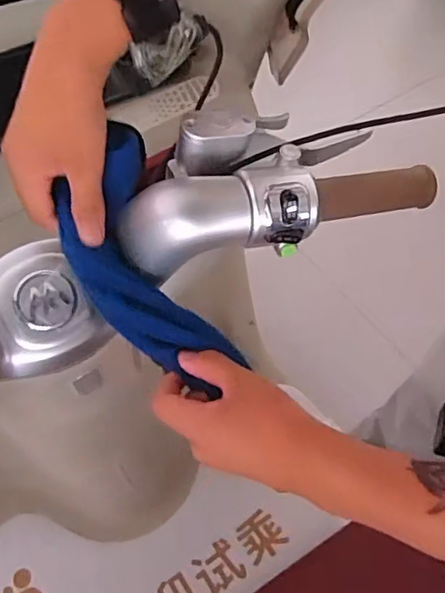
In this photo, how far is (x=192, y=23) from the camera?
39.9cm

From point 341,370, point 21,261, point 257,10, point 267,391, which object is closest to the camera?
point 267,391

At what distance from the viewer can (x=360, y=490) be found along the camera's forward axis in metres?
0.317

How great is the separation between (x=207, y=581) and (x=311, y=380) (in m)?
0.443

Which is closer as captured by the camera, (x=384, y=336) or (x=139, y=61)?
(x=139, y=61)

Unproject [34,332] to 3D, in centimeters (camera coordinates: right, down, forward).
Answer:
(-15.4, 2.9, 44.7)

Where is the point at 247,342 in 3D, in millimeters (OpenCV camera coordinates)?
(52, 96, 1165)

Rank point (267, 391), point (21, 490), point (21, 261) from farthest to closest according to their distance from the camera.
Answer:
point (21, 490) → point (21, 261) → point (267, 391)

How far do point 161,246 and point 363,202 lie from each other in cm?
16.6

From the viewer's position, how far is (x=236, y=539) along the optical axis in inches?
37.39

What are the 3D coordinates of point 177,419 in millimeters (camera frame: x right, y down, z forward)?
(-31, 85, 382)

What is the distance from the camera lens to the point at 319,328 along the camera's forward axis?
48.11 inches

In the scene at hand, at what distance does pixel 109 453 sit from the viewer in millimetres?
851

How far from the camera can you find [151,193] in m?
0.400

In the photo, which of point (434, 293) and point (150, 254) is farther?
point (434, 293)

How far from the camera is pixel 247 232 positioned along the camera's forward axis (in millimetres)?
397

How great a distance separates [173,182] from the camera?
1.284 ft

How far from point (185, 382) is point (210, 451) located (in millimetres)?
63

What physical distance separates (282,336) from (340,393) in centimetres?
17.0

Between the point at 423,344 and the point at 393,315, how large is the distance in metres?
0.089

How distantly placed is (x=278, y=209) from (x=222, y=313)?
0.767 metres

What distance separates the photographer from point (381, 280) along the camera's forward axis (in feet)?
4.213
